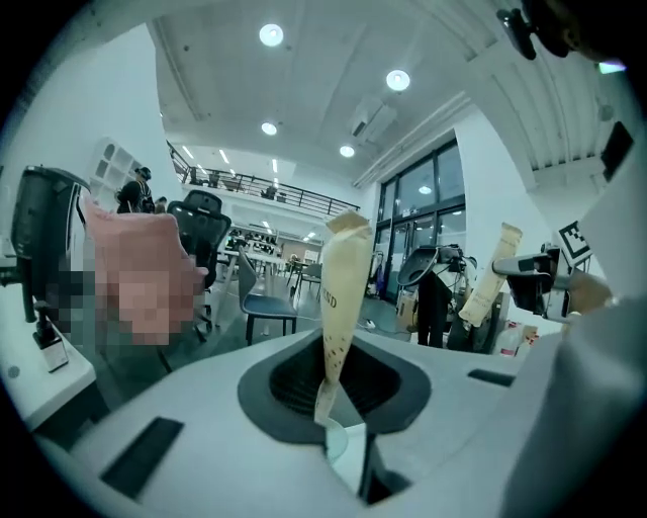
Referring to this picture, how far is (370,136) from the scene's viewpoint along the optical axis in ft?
13.182

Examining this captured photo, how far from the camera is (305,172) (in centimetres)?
599.5

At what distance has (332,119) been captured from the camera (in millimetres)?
4204

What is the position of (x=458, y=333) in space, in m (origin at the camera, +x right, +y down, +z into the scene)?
(1.695, 0.985, 1.445)

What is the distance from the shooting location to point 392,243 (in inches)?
179.96

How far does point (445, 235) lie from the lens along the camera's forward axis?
2.927 m

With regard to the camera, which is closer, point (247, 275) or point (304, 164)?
point (247, 275)

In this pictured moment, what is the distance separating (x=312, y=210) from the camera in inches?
229.38

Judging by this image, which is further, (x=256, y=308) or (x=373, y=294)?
(x=373, y=294)

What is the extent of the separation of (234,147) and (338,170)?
14.766 feet

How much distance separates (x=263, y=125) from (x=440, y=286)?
19.862 feet

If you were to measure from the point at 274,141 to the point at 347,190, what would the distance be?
3.687 meters

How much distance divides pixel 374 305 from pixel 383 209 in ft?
11.939

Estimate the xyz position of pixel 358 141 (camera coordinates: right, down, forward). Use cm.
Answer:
(115.6, -400.0, 450.4)

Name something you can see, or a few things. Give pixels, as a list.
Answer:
- toothbrush [345, 289]

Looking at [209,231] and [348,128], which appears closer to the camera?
[209,231]

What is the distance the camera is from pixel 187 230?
3.043ft

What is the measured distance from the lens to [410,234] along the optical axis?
3846 mm
